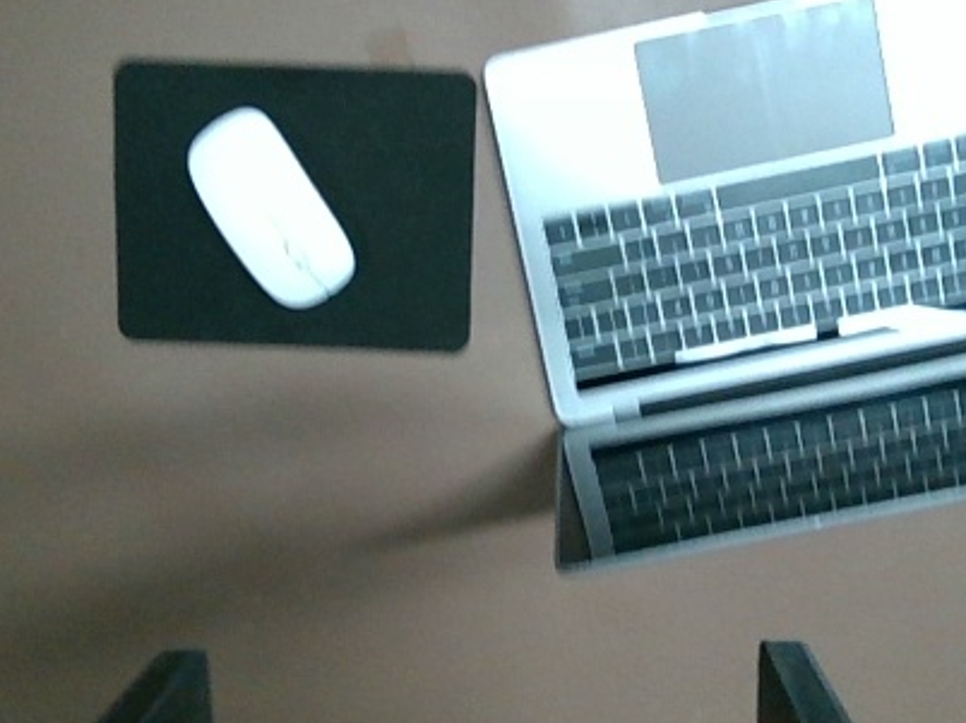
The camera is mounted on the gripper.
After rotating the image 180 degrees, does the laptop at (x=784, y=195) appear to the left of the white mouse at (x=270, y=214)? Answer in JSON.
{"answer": "yes"}

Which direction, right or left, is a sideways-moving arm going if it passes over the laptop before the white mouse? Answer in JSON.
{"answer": "left"}

